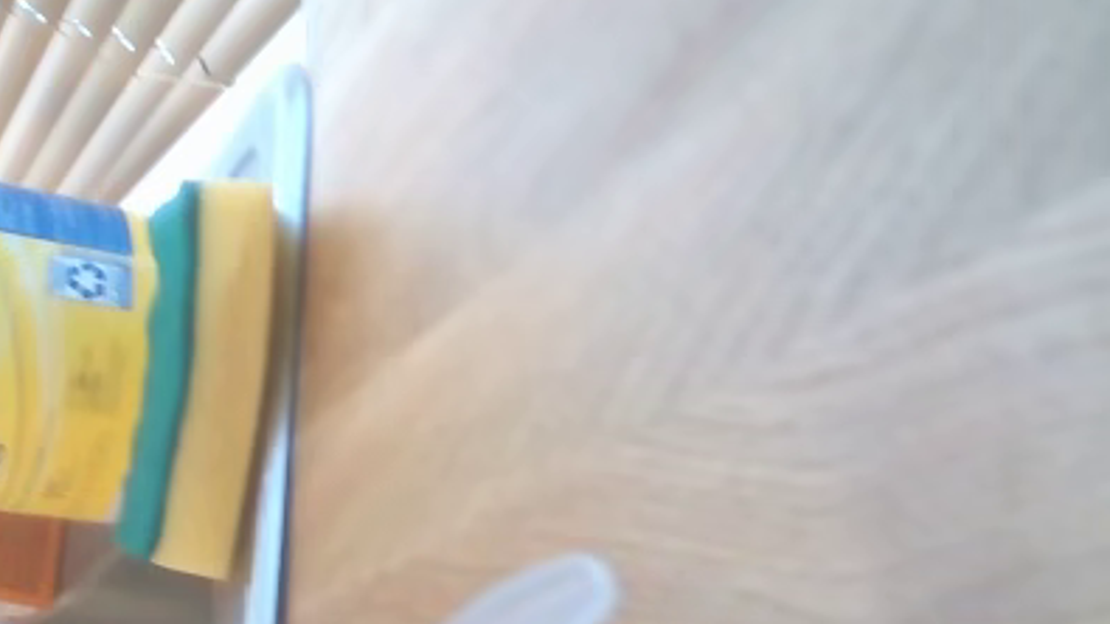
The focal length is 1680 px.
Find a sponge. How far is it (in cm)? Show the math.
Position in the image: (234, 293)
Edges: (194, 571), (247, 184)
Size in pixels = √((247 - 194)² + (571 - 184)²) = 391 px
Physical size ≈ 10.4 cm
Depth = focal length × physical size / size in pixels = 1680 × 10.4 / 391 = 44.7 cm
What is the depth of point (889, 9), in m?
0.25
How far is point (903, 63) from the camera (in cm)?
24.1
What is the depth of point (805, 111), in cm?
26.1
